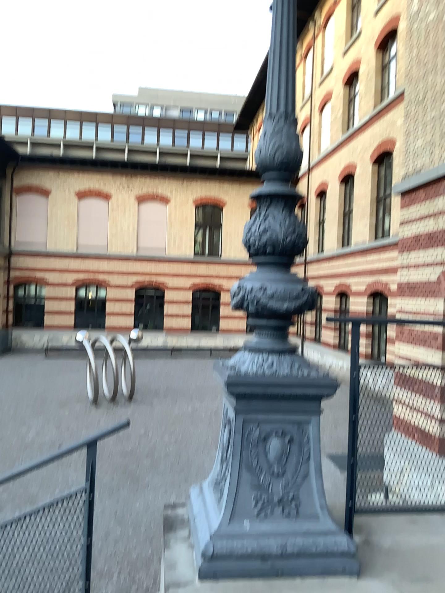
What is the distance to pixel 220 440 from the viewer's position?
2207 mm

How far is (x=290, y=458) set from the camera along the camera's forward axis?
2.01m

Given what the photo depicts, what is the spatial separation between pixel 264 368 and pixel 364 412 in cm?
61

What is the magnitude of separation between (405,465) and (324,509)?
43 centimetres

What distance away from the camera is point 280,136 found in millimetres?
2150

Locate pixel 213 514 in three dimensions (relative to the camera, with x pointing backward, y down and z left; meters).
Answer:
(-1.99, 0.91, 0.03)

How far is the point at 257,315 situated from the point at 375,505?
107 cm

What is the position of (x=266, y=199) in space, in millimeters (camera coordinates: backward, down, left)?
(-2143, -395, -196)

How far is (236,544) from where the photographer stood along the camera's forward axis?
187 centimetres

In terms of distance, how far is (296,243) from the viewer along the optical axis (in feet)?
6.93

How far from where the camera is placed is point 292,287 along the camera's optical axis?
79.4 inches

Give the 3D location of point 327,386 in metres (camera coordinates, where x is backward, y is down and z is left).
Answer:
(-2.01, 0.40, -0.43)

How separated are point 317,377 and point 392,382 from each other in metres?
0.48

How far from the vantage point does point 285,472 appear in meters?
2.00

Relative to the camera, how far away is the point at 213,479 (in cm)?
216

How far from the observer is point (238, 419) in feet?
6.70
